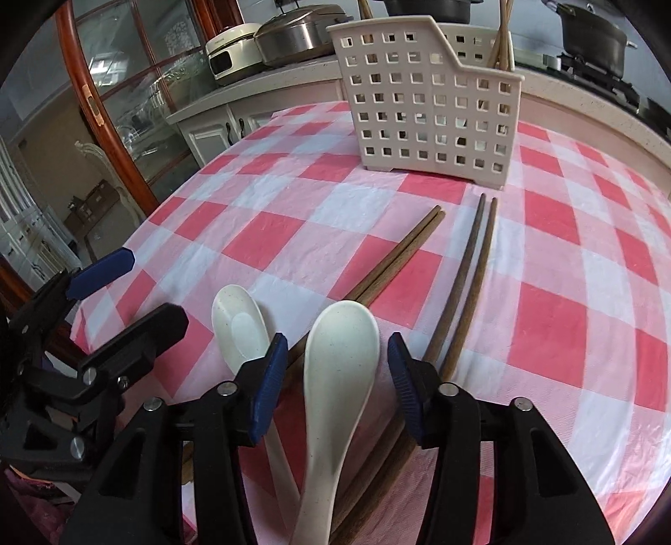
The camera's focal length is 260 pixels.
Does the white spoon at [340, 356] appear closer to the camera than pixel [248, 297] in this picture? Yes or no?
Yes.
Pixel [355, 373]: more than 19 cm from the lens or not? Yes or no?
No.
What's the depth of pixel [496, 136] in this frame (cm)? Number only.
15.3
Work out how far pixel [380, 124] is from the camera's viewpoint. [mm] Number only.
195
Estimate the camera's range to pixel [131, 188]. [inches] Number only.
31.4
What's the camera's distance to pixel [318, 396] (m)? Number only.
0.112
